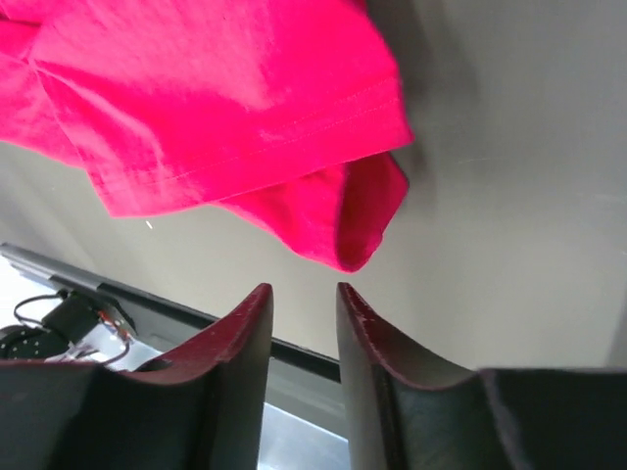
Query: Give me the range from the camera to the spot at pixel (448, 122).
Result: 0.144 m.
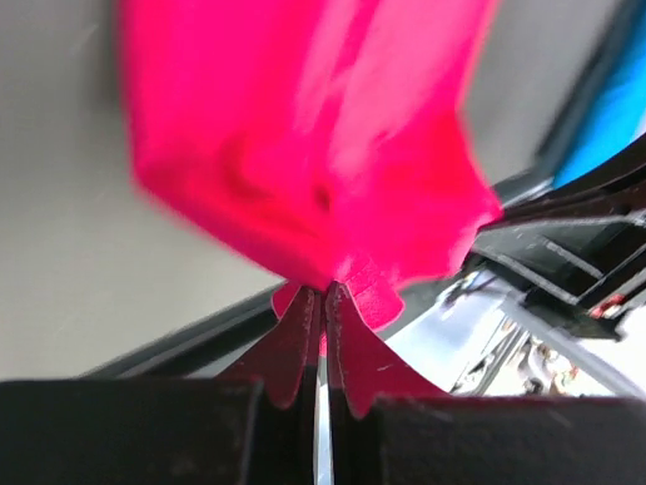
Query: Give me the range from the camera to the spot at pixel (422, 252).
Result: 0.256 m.
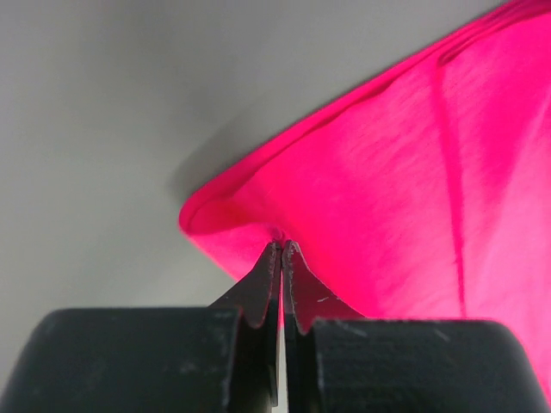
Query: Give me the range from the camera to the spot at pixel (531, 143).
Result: 0.239 m.
